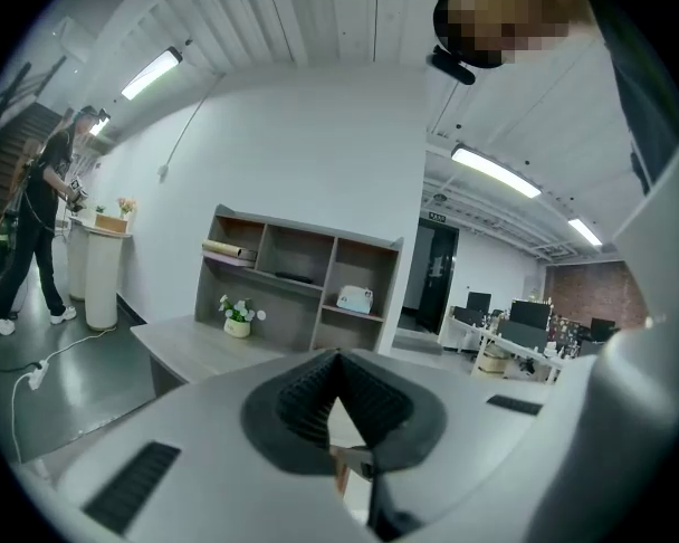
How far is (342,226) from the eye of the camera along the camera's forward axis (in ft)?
2.434

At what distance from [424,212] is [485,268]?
223.5cm

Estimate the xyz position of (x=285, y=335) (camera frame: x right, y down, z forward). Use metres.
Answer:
(-0.253, 0.303, 0.740)

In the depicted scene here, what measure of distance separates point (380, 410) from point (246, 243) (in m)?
0.859

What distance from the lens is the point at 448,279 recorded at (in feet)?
11.799

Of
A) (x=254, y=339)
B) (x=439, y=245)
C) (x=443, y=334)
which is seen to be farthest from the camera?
(x=439, y=245)

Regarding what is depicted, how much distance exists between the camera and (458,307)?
300.0 cm

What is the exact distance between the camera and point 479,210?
9.164 ft

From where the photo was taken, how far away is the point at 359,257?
0.732m

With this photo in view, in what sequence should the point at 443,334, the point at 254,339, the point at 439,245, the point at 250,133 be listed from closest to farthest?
1. the point at 254,339
2. the point at 250,133
3. the point at 443,334
4. the point at 439,245

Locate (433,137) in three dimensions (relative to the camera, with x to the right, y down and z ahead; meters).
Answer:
(1.099, -1.534, 1.485)

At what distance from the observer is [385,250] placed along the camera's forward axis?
648mm

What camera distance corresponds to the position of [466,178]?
6.616ft

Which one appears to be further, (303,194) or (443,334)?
(443,334)

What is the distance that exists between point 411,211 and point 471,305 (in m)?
3.152

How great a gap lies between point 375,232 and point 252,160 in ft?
2.593

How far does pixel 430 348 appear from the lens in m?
3.113

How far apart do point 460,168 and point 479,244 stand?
245.9 centimetres

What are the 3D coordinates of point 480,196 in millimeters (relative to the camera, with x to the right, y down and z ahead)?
(2407, -1267, 2230)

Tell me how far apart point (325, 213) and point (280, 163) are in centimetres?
38.8

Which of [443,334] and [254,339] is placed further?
[443,334]

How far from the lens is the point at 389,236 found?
2.404 ft

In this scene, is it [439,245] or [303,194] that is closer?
[303,194]
